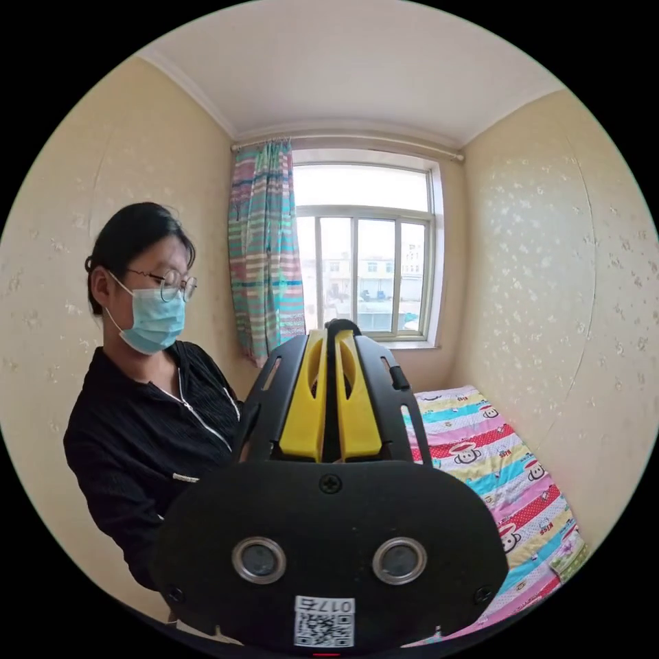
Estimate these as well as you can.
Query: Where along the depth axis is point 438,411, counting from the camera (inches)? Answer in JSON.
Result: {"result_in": 67.7}
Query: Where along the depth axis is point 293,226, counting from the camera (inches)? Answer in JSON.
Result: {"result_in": 77.8}
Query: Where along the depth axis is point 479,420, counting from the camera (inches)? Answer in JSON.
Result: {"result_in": 57.6}
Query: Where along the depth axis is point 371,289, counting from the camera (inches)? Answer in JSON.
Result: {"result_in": 97.7}
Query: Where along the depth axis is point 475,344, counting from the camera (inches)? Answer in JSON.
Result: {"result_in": 79.2}
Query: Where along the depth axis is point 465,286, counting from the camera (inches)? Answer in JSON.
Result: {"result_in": 84.0}
